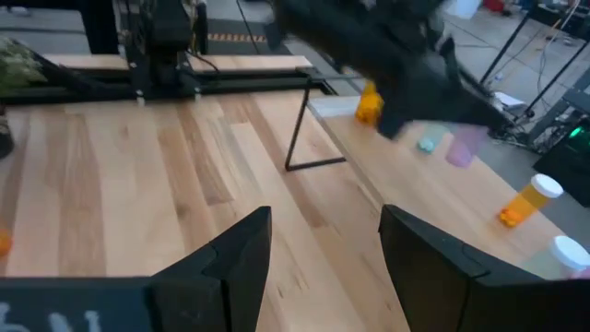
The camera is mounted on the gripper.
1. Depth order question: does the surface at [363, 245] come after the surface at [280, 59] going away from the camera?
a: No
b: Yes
a
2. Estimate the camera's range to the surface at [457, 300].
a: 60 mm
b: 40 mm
a
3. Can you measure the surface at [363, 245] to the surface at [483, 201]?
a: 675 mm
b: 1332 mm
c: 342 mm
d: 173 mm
d
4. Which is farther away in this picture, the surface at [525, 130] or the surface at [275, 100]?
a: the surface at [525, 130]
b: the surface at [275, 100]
a
